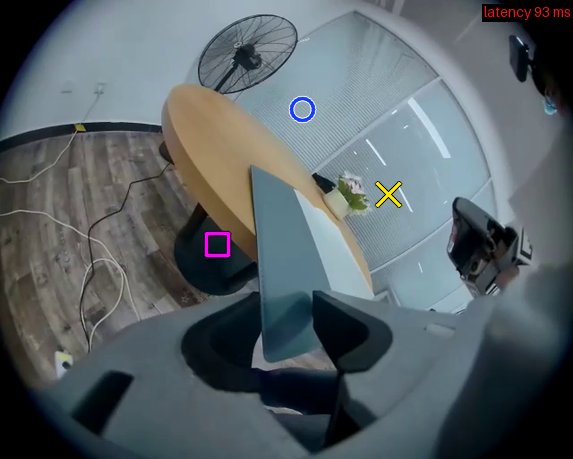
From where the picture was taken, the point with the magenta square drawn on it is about seventy-two centimetres away.
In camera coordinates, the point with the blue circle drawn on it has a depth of ninety centimetres.
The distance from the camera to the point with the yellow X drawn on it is ninety-four centimetres.
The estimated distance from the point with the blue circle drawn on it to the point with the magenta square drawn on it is one hundred nineteen centimetres.
